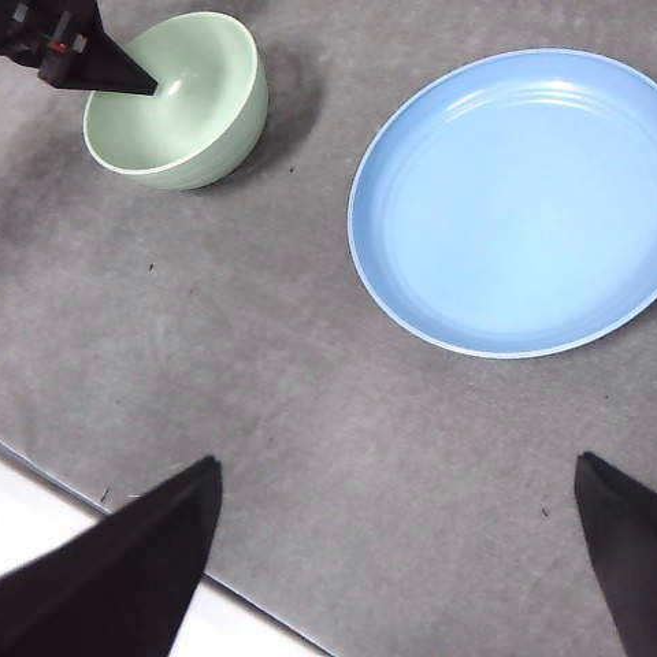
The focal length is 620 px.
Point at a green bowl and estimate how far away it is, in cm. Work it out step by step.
Position in the image: (178, 137)
Endpoints: (129, 177), (243, 26)
Size in pixels = sqrt((243 - 129)^2 + (177 - 26)^2) = 189 px
True size ≈ 12.9 cm
Distance = focal length * true size / size in pixels = 620 * 12.9 / 189 = 42.3 cm
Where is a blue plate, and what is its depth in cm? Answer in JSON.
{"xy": [526, 208], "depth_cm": 37.3}
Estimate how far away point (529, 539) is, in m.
0.308
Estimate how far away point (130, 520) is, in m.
0.094
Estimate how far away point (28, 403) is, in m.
0.430
